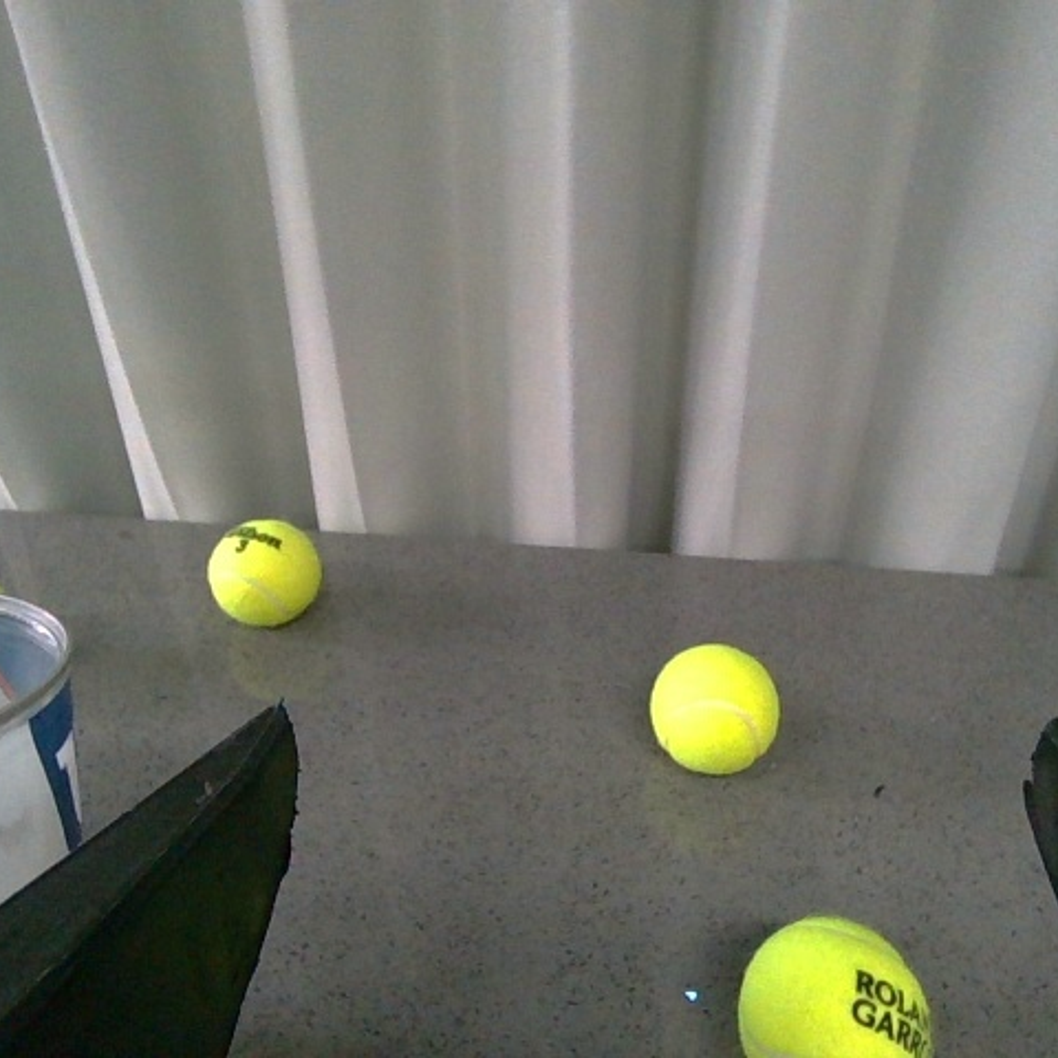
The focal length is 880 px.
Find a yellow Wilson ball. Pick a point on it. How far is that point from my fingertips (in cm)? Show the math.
Where the fingertips would meet: at (645, 736), depth ≈ 10.0 cm
Yellow Wilson ball: at (827, 986), depth ≈ 29.7 cm
Ahead = object depth - fingertip depth = 29.7 - 10.0 = 19.7 cm
Right of the fingertips ≈ 7.8 cm
Down from the fingertips ≈ 13.0 cm
Total distance = sqrt(ahead^2 + right^2 + down^2) = sqrt(19.7^2 + 7.8^2 + 13.0^2) = 24.9 cm
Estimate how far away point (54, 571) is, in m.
0.635
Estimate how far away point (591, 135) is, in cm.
52.1
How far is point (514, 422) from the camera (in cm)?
64.1
